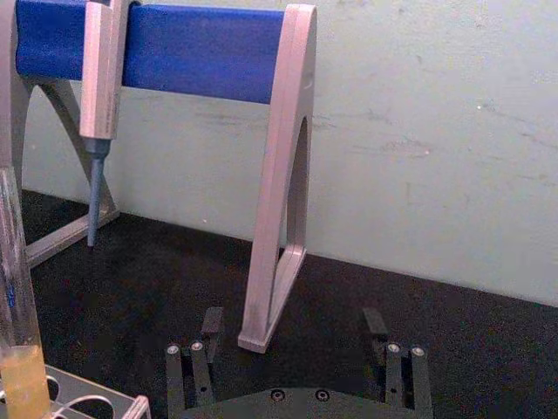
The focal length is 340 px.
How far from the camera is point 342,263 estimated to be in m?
0.423

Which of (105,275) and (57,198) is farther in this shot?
(57,198)

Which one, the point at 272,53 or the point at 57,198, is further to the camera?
the point at 57,198

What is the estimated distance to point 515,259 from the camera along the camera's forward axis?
38.2 centimetres

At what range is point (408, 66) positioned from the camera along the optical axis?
33.9 centimetres

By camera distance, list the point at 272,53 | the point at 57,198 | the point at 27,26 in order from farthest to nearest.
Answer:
the point at 57,198
the point at 27,26
the point at 272,53

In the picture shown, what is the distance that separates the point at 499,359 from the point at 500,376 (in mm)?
20

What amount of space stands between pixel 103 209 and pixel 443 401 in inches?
18.03

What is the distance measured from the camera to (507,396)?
0.274 m

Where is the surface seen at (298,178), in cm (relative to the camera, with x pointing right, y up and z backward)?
(2.2, 3.2, -35.2)

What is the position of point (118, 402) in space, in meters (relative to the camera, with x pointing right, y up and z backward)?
(-0.082, -0.100, -0.176)

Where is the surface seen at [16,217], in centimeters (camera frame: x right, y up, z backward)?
(-12.7, -0.4, -16.5)

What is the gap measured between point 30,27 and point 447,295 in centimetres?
49.7

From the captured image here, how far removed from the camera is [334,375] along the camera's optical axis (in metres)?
0.285

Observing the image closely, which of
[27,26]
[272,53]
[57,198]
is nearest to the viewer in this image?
[272,53]

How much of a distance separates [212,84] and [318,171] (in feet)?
0.574

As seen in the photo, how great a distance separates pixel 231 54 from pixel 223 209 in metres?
0.238

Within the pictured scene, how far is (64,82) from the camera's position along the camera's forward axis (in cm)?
37.3

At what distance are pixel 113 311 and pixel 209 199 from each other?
7.38 inches

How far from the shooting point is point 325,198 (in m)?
0.416

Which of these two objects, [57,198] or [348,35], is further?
[57,198]

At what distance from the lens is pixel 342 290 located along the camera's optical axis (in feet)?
1.244

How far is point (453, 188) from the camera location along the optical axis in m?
0.372
